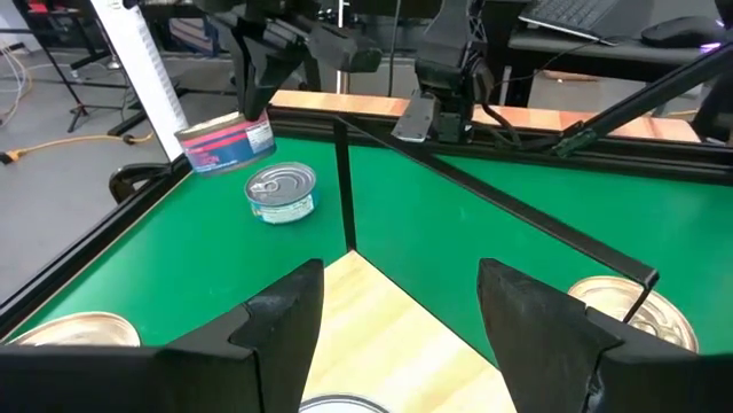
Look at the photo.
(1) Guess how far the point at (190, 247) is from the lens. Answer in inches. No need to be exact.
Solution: 17
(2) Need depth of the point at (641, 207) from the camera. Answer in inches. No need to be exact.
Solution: 17
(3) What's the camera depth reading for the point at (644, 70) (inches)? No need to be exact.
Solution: 25
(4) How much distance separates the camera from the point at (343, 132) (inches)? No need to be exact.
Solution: 10
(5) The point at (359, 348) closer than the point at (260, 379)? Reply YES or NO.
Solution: NO
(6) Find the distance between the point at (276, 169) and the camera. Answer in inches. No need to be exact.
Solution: 19
